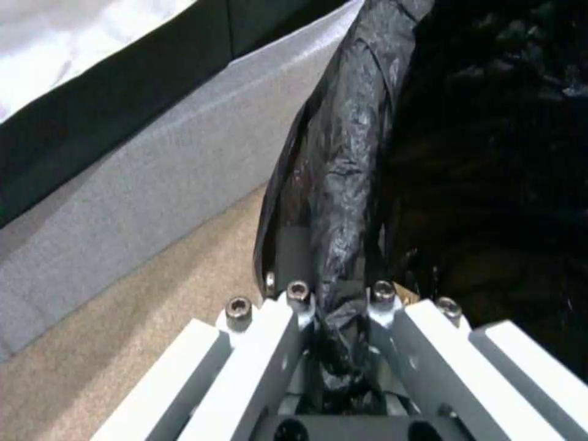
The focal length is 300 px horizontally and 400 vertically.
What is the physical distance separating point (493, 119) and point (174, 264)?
45.2 cm

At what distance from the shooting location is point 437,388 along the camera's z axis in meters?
0.07

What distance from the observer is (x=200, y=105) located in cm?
39.5

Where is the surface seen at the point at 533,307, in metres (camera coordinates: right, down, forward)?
(0.173, 0.048, 0.213)

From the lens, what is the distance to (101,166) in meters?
0.34

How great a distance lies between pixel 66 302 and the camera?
0.42m

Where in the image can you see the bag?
(343, 184)

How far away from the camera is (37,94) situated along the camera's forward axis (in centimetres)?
22.2

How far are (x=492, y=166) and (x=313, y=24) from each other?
369mm

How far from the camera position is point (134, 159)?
369 mm

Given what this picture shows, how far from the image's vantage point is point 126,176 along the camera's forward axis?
37.3 centimetres

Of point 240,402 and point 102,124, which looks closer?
point 240,402

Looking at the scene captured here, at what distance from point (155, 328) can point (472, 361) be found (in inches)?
17.95

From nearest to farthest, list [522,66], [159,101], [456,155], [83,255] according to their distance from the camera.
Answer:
[522,66], [456,155], [159,101], [83,255]

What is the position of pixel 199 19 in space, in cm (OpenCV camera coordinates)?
(-10.6, -17.2, 34.1)

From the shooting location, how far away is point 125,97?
0.31 metres

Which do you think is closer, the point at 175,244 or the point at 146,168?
the point at 146,168

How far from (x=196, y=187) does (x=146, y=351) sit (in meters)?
0.19
